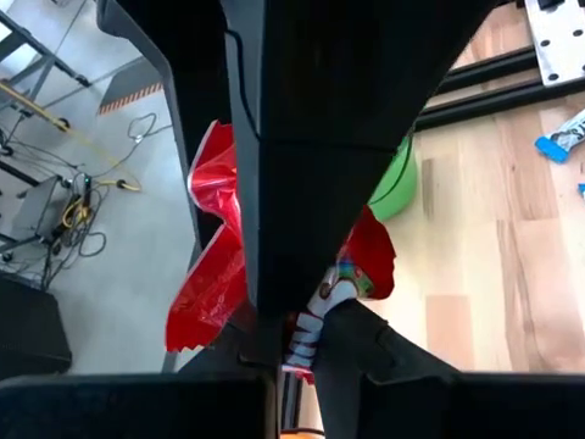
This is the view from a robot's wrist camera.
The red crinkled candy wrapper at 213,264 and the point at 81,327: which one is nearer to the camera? The red crinkled candy wrapper at 213,264, it seems.
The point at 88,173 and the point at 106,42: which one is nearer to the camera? The point at 88,173, it seems.
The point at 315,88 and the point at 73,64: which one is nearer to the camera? The point at 315,88, it seems.
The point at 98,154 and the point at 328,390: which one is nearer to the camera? The point at 328,390, it seems.
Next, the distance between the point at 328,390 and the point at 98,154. Looks like 10.6 ft.
